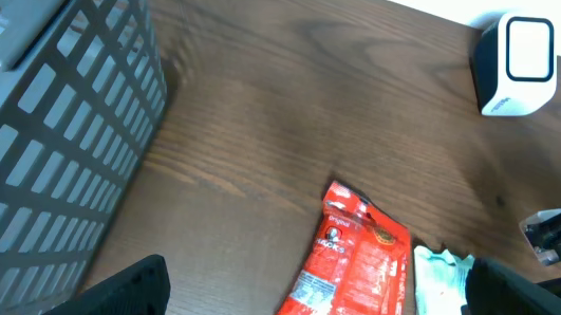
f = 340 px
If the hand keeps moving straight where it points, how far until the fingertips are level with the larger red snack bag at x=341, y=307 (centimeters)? 18.2 cm
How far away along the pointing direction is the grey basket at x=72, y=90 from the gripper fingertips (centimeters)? 13.3 cm
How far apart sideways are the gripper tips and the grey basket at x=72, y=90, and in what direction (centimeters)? 14.8 cm left
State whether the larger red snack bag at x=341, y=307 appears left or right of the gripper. Right
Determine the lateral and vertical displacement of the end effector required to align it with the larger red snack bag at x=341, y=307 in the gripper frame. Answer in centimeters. 2.8 cm right, then 23.2 cm down
